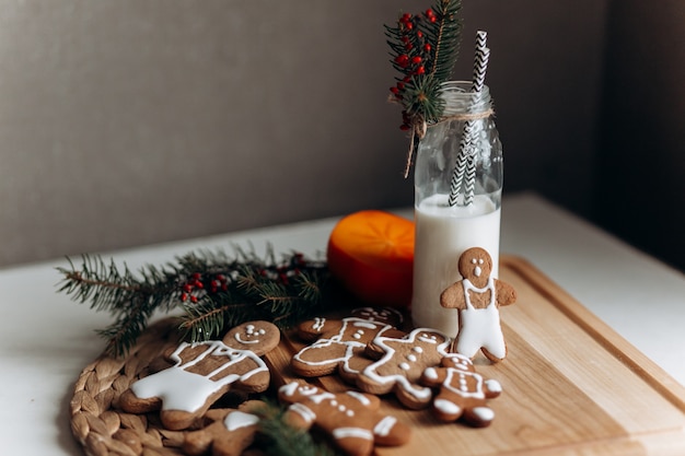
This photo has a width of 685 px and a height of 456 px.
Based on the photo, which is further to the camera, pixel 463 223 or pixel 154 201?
pixel 154 201

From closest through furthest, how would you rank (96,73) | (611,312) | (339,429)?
(339,429), (611,312), (96,73)

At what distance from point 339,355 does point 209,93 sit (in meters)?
0.62

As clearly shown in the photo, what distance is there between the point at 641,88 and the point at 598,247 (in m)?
0.28

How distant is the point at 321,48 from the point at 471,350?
26.1 inches

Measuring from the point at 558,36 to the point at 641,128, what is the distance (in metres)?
0.22

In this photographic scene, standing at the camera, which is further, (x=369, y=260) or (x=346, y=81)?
(x=346, y=81)

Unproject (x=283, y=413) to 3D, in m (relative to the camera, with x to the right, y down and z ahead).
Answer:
(-0.06, 0.18, 0.79)

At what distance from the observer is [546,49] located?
1447 millimetres

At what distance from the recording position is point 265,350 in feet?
3.05

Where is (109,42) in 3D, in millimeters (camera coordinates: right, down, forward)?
(-362, -289, 1290)

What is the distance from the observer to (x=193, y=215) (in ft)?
4.69

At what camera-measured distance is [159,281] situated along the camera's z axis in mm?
1063

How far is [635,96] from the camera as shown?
4.49 ft

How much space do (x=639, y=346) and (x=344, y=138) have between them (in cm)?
64

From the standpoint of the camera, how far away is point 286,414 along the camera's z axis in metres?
0.78

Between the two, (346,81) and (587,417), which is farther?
(346,81)

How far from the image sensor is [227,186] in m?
1.42

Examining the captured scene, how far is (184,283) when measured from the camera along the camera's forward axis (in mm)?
1042

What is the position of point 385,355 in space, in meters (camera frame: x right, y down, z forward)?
(0.05, 0.13, 0.87)

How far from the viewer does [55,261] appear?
4.45ft

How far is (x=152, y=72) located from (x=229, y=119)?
144mm

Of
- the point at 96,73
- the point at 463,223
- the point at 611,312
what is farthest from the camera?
the point at 96,73
